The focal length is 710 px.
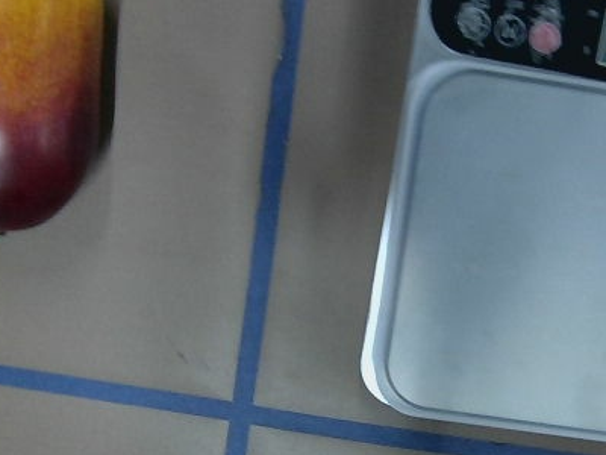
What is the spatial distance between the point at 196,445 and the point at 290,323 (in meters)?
0.079

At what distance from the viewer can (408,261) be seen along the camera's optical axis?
11.69 inches

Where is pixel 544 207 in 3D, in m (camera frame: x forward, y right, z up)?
(0.294, 0.102, 0.009)

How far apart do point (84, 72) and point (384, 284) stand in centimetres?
14.3

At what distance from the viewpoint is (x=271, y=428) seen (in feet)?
1.140

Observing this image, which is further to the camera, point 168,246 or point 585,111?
point 168,246

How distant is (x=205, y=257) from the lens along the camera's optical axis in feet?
1.080

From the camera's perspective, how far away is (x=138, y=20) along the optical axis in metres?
0.309

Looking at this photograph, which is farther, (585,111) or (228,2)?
(228,2)

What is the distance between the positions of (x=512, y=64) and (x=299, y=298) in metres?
0.140

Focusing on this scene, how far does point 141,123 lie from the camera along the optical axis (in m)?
0.318

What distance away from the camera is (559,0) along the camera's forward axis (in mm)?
276

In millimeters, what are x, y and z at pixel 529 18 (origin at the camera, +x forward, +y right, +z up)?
(277, 90, 83)

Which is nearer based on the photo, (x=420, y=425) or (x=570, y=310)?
(x=570, y=310)

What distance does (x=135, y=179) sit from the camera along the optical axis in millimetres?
323

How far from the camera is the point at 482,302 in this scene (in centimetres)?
30.4

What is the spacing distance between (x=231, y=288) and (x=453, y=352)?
0.348 ft

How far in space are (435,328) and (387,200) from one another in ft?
0.201

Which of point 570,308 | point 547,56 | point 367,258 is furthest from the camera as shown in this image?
point 367,258

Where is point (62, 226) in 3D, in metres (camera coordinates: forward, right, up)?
(0.329, -0.106, 0.000)

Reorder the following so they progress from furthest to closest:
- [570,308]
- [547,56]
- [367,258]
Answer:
[367,258] > [570,308] > [547,56]

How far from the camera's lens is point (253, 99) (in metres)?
0.313

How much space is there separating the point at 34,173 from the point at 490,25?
184 millimetres
